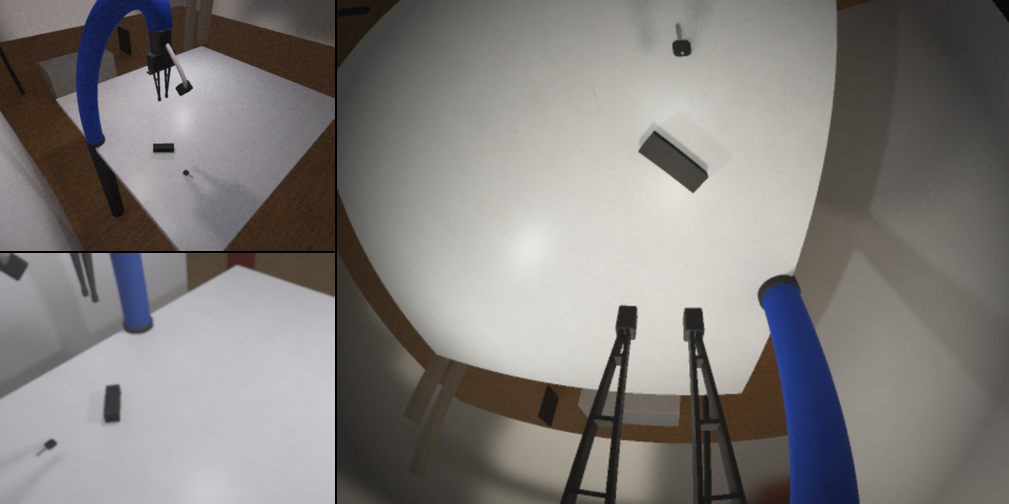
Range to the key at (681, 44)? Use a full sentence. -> The depth of the key at (681, 44) is 26.6 cm.
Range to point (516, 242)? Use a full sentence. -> The depth of point (516, 242) is 44.8 cm.
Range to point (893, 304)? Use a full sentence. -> The depth of point (893, 304) is 44.9 cm.
